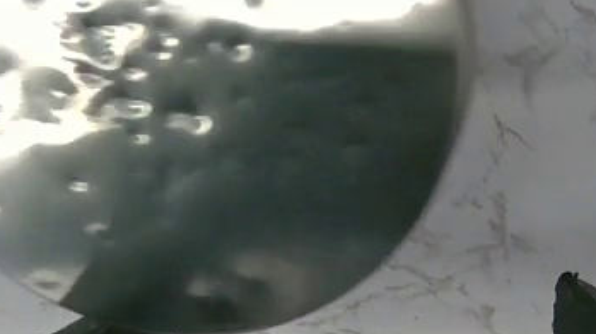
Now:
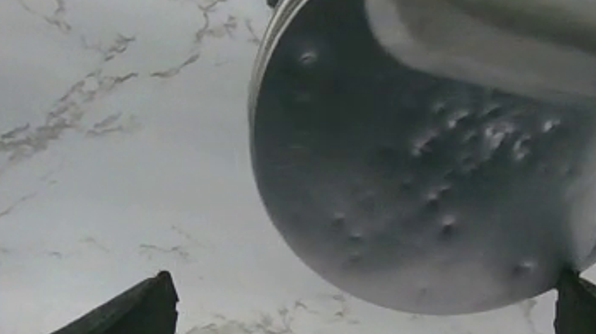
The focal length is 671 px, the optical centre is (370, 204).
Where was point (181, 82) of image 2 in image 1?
hidden
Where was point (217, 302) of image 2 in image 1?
out of view
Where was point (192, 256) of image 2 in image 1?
hidden
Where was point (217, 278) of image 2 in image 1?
hidden
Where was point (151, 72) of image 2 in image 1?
out of view
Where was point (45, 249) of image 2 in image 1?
out of view
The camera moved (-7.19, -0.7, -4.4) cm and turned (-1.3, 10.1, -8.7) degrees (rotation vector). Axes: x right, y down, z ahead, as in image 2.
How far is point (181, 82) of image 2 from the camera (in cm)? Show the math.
In image 1: hidden, so can't triangulate
Estimated depth ≈ 22.4 cm
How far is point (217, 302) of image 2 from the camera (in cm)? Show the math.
In image 1: out of view, so can't triangulate
Estimated depth ≈ 26.9 cm
